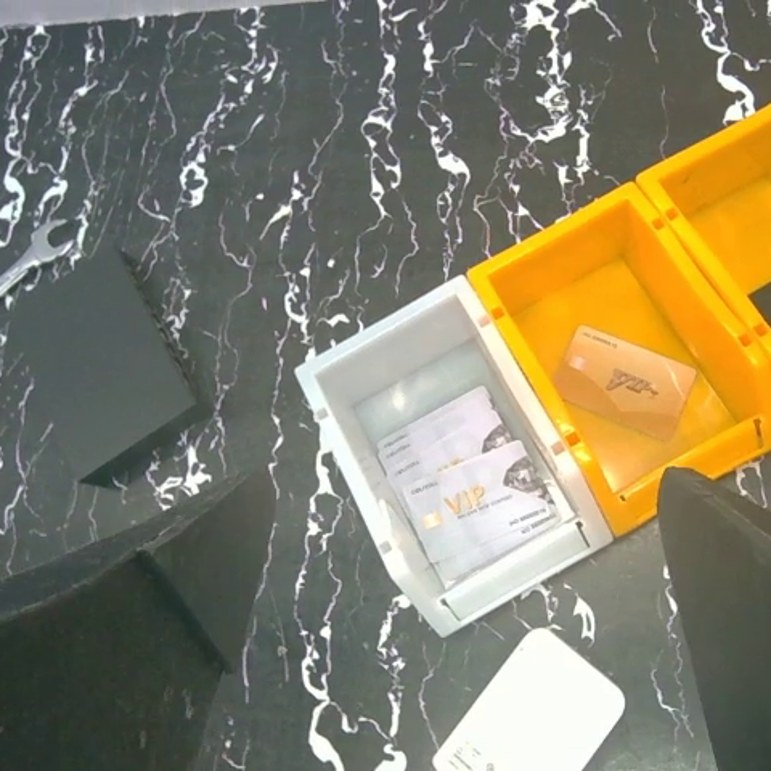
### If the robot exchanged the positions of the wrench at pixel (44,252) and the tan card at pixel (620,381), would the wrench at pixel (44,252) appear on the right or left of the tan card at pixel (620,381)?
Right

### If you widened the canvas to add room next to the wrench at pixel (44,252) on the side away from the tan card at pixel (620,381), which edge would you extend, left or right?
Left

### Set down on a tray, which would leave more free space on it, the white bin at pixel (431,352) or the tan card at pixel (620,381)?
The tan card

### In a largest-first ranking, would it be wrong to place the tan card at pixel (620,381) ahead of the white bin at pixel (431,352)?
Yes

